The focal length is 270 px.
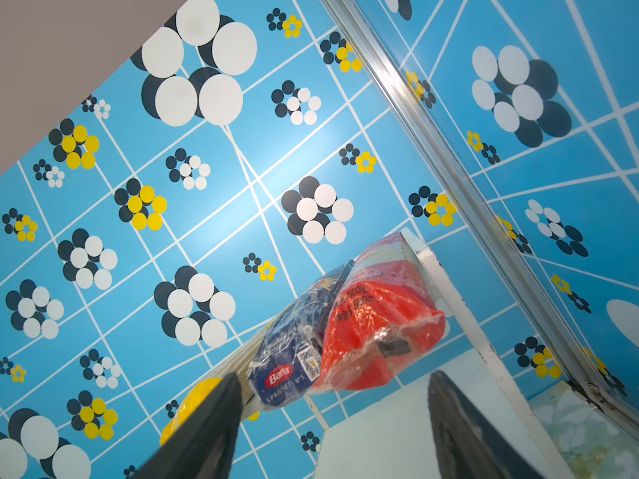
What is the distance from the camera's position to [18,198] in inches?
24.26

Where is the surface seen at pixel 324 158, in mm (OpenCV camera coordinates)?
(13, -145, 504)

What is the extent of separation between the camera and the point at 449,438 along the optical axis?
7.3cm

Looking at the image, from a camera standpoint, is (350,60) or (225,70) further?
(225,70)

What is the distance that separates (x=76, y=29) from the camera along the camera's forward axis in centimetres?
50.5

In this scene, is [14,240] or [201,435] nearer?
[201,435]

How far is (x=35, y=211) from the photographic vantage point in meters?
0.612

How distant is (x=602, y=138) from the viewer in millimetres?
199

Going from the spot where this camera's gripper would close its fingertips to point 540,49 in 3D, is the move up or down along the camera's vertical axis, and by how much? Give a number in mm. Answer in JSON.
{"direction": "up", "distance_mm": 192}

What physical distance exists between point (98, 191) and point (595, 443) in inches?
36.63

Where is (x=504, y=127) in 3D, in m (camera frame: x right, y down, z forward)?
(0.212, -0.121, 0.293)

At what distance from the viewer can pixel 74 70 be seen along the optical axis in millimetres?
546

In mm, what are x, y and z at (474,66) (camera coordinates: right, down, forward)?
(169, -177, 278)

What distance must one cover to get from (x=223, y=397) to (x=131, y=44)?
2.341 ft

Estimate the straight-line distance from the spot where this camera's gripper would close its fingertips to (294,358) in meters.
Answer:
0.101

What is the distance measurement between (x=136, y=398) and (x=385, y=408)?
53.2 cm

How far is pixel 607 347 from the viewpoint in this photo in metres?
0.358

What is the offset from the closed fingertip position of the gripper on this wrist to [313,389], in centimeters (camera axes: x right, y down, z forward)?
(-0.7, 2.5, 4.5)

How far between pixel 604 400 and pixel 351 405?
1.365 feet

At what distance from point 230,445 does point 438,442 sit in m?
0.065

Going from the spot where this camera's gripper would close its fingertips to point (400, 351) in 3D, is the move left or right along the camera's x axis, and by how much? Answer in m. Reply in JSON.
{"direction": "right", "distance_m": 0.036}

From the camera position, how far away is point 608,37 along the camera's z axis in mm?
159

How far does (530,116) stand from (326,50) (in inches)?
14.73

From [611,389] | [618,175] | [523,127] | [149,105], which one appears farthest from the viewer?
[149,105]

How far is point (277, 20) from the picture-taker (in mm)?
499

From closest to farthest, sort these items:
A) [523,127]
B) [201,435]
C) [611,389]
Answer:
[201,435] < [523,127] < [611,389]

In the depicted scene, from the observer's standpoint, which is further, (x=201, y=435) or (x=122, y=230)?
(x=122, y=230)
